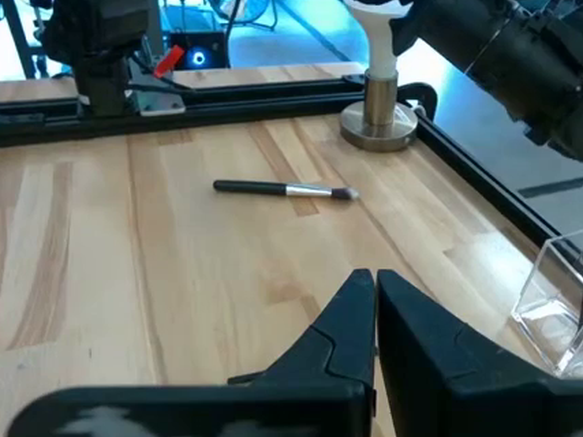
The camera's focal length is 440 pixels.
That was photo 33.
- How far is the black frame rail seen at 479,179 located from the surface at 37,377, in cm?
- ~43.3 centimeters
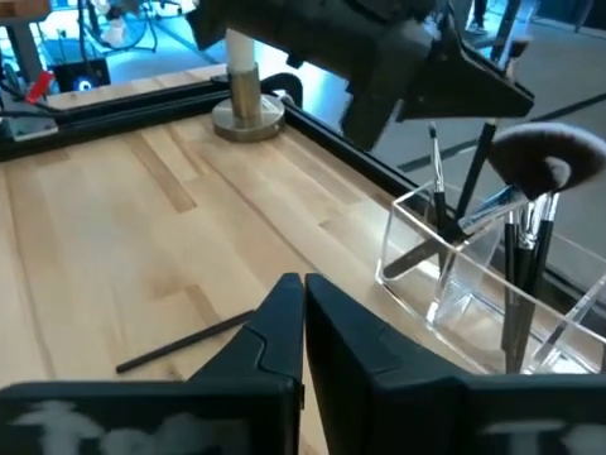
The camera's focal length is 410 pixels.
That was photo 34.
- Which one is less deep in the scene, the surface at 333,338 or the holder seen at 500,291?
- The surface at 333,338 is the nearer one.
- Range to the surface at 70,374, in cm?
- About 26.2 centimeters.
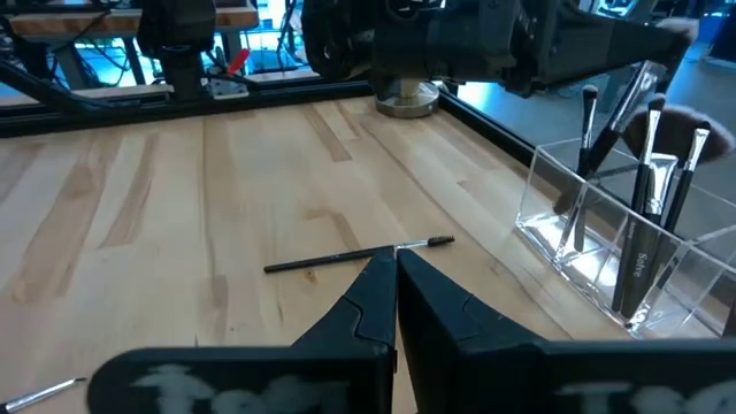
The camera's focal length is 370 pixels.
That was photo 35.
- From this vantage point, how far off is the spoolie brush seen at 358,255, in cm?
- Close to 30.4 centimeters.
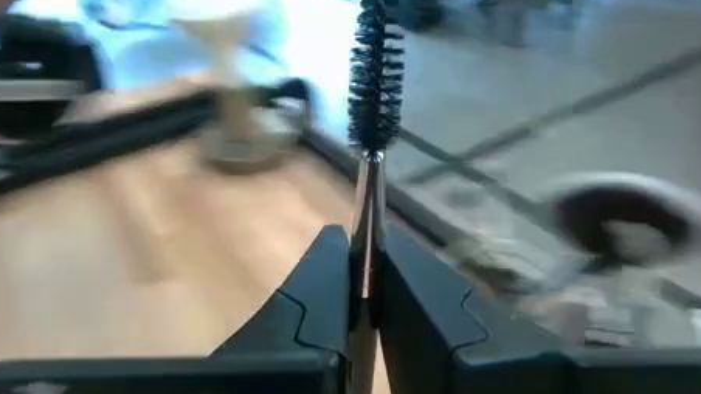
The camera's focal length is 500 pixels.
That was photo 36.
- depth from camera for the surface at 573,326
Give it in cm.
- It's 26.2 centimeters away.
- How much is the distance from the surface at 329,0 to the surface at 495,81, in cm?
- Just about 178.2 centimeters.
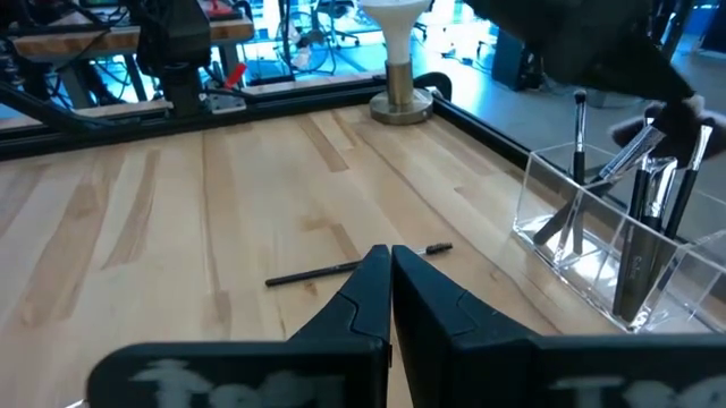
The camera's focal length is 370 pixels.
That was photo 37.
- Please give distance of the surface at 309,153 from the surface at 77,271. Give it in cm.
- About 27.1 centimeters apart.
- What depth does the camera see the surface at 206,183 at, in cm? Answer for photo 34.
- Approximately 44.4 centimeters.
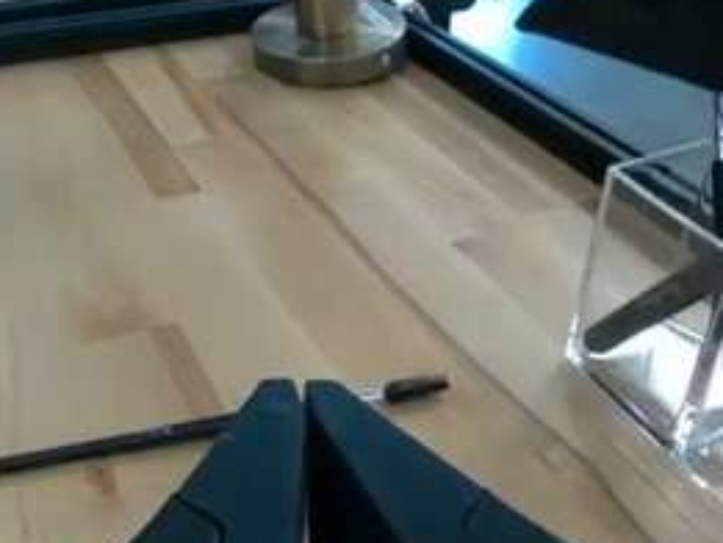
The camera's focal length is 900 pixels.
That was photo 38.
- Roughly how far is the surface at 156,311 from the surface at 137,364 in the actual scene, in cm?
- About 3.4 centimeters.
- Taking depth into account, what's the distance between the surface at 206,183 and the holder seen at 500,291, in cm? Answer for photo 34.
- About 30.0 centimeters, straight-line.
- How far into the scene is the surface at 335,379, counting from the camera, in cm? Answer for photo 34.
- The surface at 335,379 sits about 7.8 centimeters away.
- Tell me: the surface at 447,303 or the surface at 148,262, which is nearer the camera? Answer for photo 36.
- The surface at 447,303 is closest.
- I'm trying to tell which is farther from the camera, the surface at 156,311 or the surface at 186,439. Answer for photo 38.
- The surface at 156,311 is further away.
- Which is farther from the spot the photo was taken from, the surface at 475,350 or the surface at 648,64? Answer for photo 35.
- I'd go with the surface at 648,64.
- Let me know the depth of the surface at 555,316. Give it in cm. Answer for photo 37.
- I'd say 26.0 centimeters.
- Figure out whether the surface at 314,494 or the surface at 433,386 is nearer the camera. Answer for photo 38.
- Going with the surface at 314,494.
